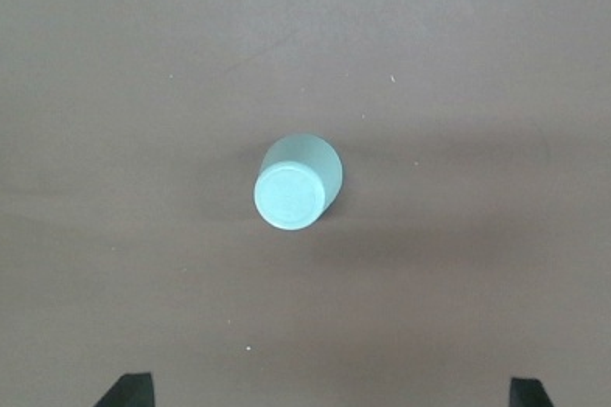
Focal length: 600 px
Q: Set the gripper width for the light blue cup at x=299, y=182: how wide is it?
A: About 2.7 in.
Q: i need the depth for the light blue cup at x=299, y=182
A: About 18.6 in.
